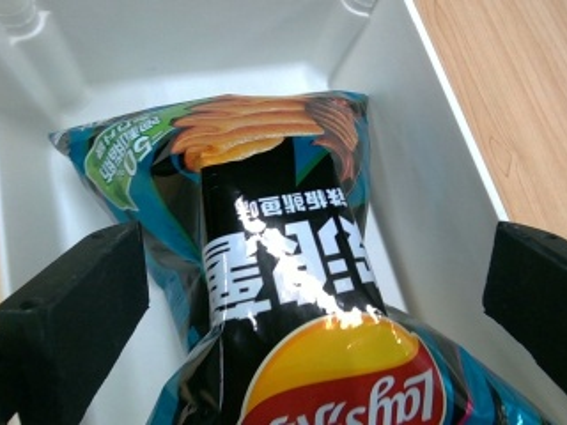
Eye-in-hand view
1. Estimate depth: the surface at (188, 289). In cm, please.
16.7 centimetres
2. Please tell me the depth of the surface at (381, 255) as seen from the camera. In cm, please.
23.0 centimetres
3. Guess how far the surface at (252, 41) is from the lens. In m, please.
0.226 metres
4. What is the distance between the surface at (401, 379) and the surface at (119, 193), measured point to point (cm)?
11.9 centimetres
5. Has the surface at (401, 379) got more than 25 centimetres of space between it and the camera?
nope
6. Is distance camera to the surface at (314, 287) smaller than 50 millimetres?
nope
